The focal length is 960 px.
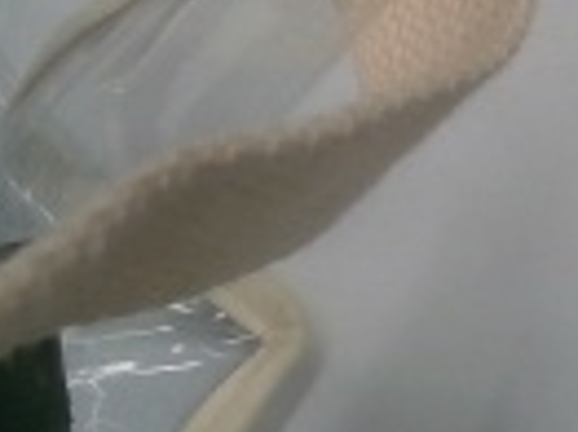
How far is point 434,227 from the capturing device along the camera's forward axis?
20.4cm

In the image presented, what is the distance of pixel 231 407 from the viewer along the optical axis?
0.167 m

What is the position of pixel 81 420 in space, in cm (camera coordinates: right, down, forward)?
(-3.5, 3.6, 17.1)

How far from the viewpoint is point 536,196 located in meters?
0.211

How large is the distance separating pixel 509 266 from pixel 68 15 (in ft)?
0.413

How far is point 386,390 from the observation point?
18.1cm

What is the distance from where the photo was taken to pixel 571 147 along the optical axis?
22.0 cm

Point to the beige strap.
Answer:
[196, 218]

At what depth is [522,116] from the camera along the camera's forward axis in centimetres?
22.5

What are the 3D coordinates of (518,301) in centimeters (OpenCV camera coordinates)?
(4.7, 1.8, 19.3)

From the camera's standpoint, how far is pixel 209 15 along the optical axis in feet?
0.809

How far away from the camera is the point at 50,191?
0.209m
